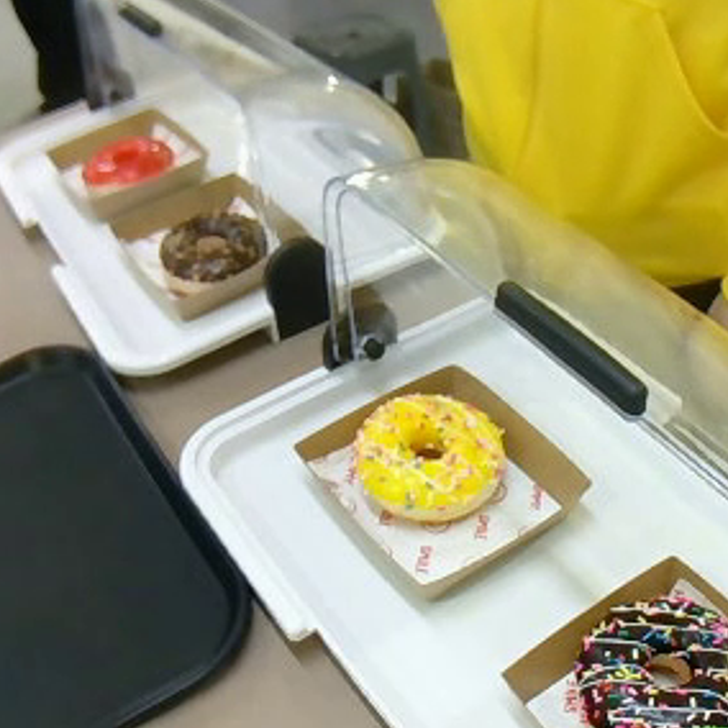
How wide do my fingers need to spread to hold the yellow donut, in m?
Best guess: 0.093 m.
